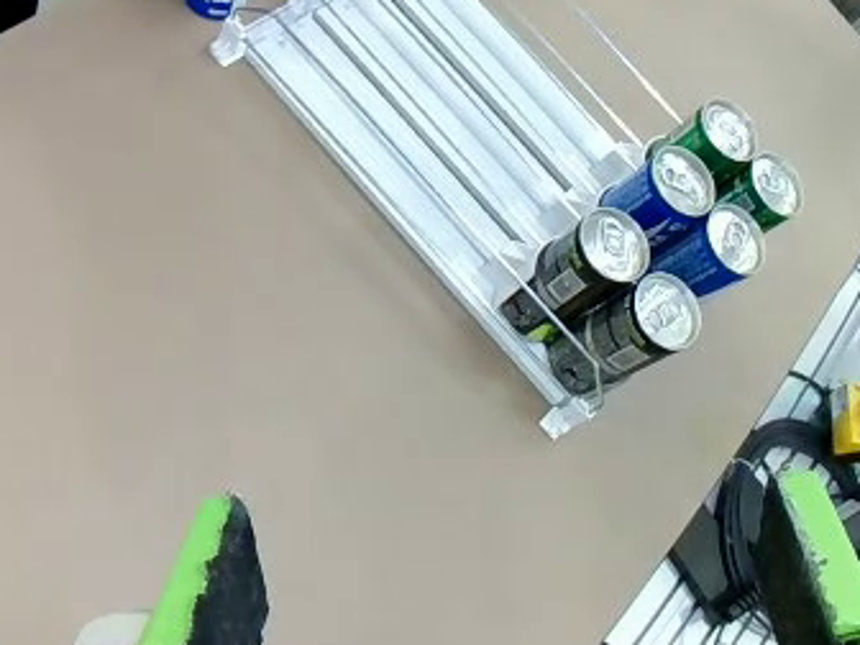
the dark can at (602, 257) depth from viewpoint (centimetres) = 57.2
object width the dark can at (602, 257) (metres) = 0.049
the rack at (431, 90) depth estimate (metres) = 0.719
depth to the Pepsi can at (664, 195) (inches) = 23.4
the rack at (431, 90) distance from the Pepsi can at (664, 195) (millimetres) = 217
